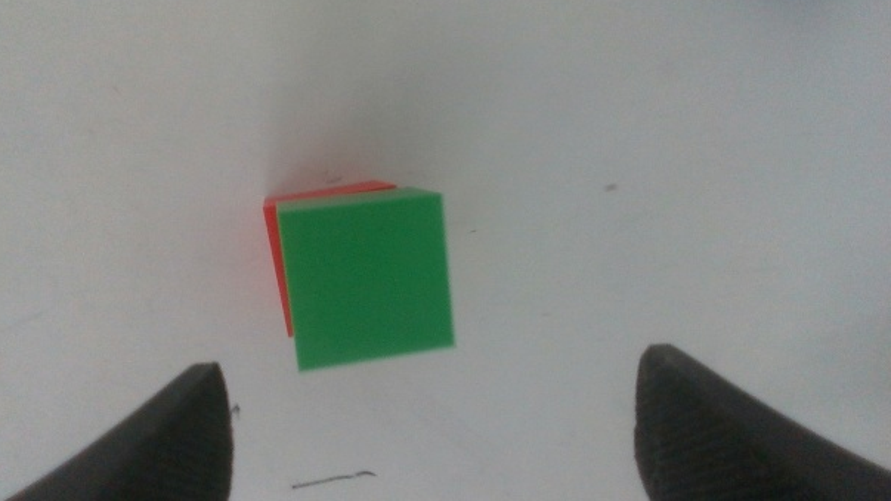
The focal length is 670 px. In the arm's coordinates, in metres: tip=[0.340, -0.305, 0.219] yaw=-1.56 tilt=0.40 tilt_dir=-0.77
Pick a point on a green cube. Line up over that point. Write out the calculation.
Green cube: at (368, 277)
Spot straight below the gripper: (365, 330)
Gap right in the picture ≈ 0.001 m
Gap up in the picture ≈ 0.015 m
Picture right, in the arm's axes = (cos(yaw), sin(yaw)) = (cos(-1.56), sin(-1.56)) = (0.011, -1.000)
Picture up, in the arm's axes = (-sin(yaw), cos(yaw)) = (1.000, 0.011)
Move = gap right * picture right + gap up * picture up = 0.001 * (0.011, -1.000) + 0.015 * (1.000, 0.011) = (0.015, -0.001) m
Goal = tip + move = (0.340, -0.305) + (0.015, -0.001) = (0.355, -0.306) m
Length of the move = sqrt(0.015^2 + (-0.001)^2) = 0.015 m
Lined up before moving (within 0.02 m)? 0.015 < 0.02, so yes
